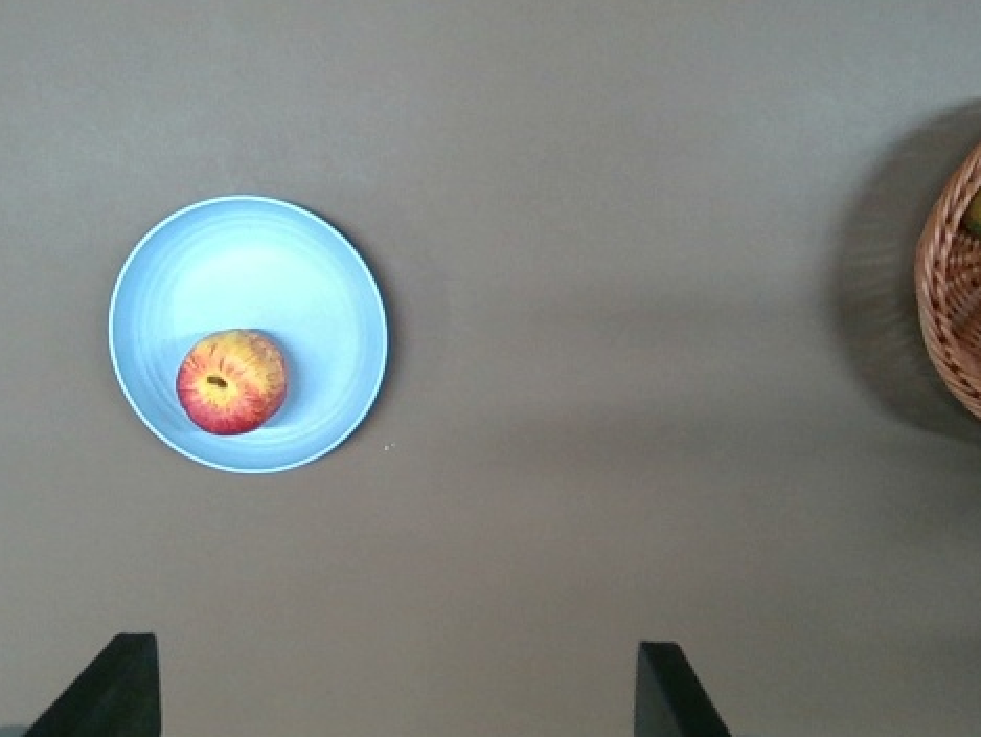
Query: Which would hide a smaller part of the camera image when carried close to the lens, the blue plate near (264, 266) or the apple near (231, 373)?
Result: The apple
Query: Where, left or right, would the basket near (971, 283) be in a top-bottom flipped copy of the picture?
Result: Right
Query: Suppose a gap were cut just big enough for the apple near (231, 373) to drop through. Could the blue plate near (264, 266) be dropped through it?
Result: No
